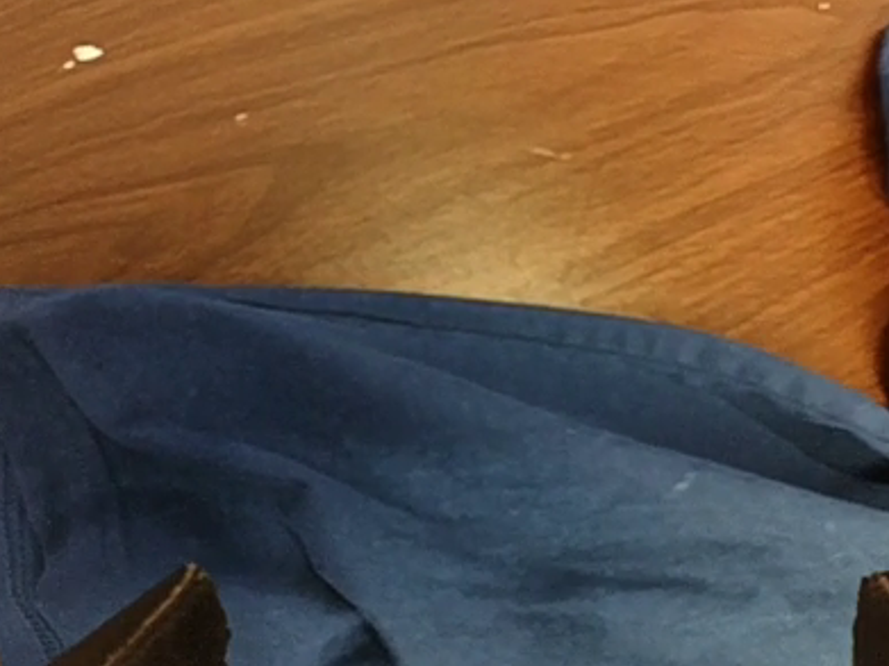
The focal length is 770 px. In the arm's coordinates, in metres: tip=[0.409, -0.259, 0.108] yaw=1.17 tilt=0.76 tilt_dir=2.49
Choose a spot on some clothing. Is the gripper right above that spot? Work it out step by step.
Clothing: pixel (483, 526)
Spot straight below the gripper: (464, 559)
Offset right in the picture ≈ 0.006 m
Offset up in the picture ≈ 0.007 m
Picture right, in the arm's axes = (cos(yaw), sin(yaw)) = (cos(1.17), sin(1.17)) = (0.390, 0.921)
Picture up, in the arm's axes = (-sin(yaw), cos(yaw)) = (-0.921, 0.390)
Move = offset right × picture right + offset up × picture up = 0.006 × (0.390, 0.921) + 0.007 × (-0.921, 0.390) = (-0.004, 0.008) m
Target = tip + move = (0.409, -0.259) + (-0.004, 0.008) = (0.405, -0.251) m
Length of the move = √((-0.004)² + 0.008²) = 0.009 m
Lined up (within 0.02 m)? 0.009 < 0.02, so yes
